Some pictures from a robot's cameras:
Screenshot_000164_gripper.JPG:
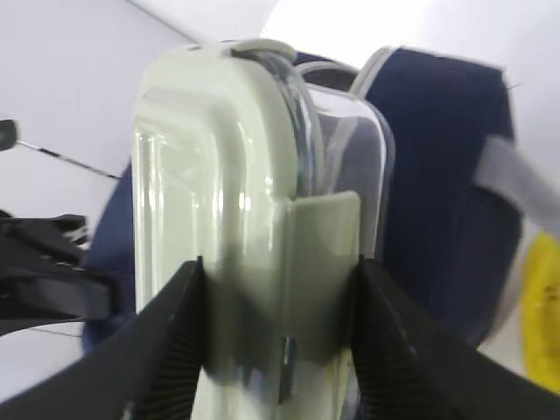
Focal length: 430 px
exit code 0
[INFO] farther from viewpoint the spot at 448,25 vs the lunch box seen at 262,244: the spot at 448,25
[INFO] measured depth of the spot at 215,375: 4.4 in
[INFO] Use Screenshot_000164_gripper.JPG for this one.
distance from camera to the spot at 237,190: 3.9 in
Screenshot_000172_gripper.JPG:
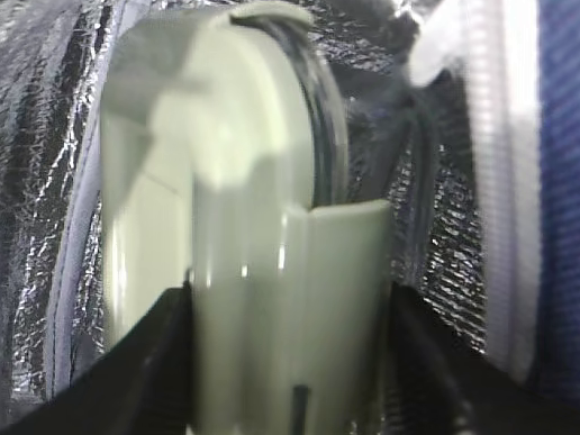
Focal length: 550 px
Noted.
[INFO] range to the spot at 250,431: 4.1 in
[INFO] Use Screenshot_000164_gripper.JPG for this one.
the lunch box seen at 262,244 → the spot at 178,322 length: 0.9 in
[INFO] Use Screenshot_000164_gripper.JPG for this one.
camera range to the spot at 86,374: 2.7 in
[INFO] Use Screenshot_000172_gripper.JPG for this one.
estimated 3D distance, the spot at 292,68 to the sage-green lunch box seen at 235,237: 1.2 in
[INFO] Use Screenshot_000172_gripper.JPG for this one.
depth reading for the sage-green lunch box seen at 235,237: 3.9 in
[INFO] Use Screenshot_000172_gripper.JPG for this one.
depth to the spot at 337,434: 3.9 in
